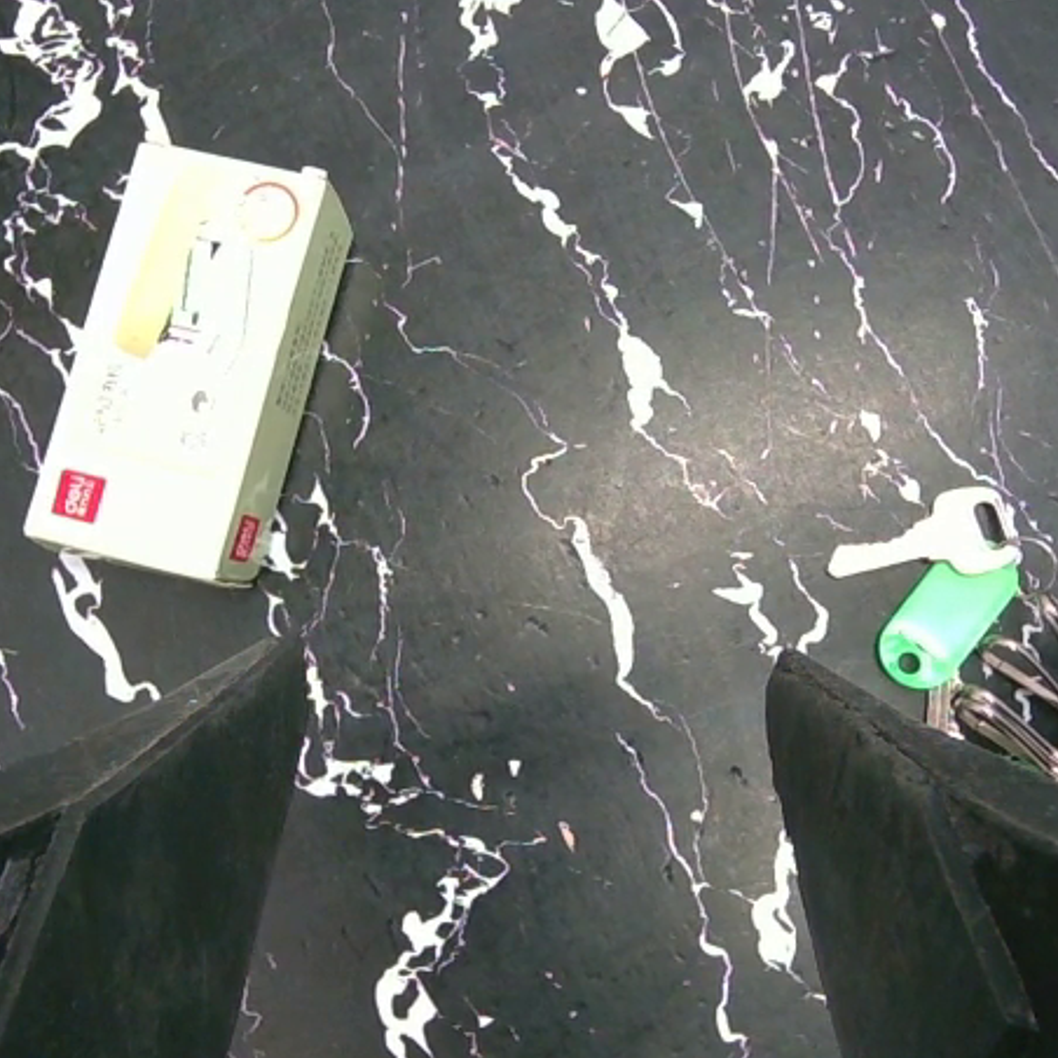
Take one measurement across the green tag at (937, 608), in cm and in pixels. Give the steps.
True span ≈ 2.2 cm
Endpoints: (914, 590), (979, 640)
Span in the image = √((979 - 914)² + (640 - 590)²) = 82 px
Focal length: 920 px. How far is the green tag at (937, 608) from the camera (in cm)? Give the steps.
Depth = focal length × true span / span in the image = 920 × 2.2 / 82 = 24.7 cm
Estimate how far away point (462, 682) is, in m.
0.26
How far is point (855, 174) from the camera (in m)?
0.27
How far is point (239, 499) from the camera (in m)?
0.24
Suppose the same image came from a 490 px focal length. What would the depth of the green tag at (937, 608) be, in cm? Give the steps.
Depth = focal length × true span / span in the image = 490 × 2.2 / 82 = 13.1 cm
